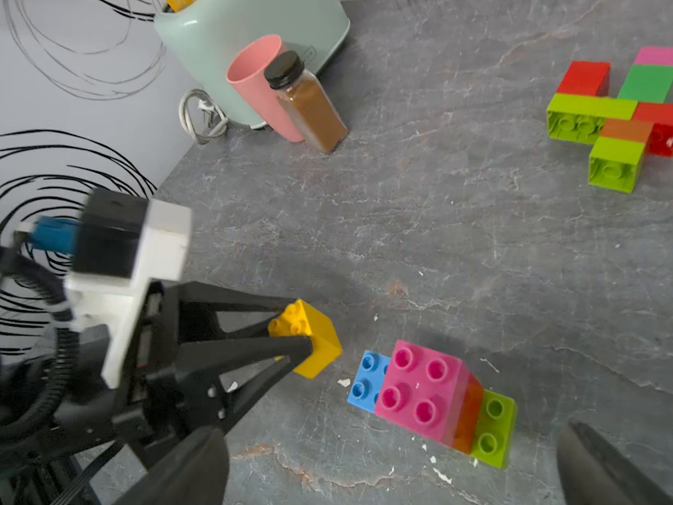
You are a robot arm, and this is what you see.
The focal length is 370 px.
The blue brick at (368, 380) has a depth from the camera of 23.1 centimetres.
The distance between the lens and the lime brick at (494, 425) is 18.3 centimetres.
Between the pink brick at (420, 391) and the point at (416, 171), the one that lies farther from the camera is the point at (416, 171).
